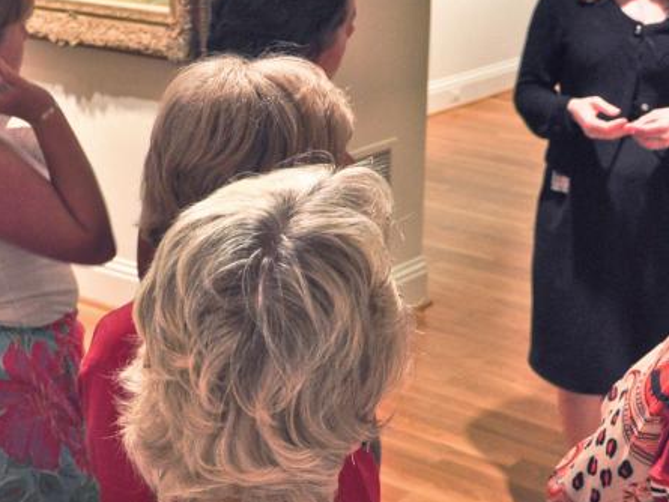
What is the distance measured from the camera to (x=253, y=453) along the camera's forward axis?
110 centimetres

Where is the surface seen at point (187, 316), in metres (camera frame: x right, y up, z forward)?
(-0.12, -0.05, 1.11)

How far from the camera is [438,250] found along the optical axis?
621 cm

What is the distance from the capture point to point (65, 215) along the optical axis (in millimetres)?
2317

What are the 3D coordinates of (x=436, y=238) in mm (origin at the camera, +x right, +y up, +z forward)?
(487, 56, 6397)

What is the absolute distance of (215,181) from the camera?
5.95 feet

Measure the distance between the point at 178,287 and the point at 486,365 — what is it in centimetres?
389

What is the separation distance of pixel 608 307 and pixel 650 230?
9.4 inches

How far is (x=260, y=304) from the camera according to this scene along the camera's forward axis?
3.57ft

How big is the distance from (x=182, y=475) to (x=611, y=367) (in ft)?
8.98

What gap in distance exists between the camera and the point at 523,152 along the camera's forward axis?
7990mm

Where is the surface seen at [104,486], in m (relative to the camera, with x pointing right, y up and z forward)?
(-0.31, -0.32, 1.78)

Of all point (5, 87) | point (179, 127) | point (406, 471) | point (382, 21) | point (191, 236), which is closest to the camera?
point (191, 236)

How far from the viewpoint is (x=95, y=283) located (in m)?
5.48

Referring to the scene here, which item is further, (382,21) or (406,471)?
(382,21)

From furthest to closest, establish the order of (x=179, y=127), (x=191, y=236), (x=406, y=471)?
(x=406, y=471), (x=179, y=127), (x=191, y=236)

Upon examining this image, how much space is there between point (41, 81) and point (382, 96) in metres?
1.36

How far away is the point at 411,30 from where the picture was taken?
510 cm

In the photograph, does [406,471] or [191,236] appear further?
[406,471]

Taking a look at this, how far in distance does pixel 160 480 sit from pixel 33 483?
4.50ft

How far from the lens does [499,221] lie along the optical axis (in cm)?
664

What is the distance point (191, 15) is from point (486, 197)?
2718mm
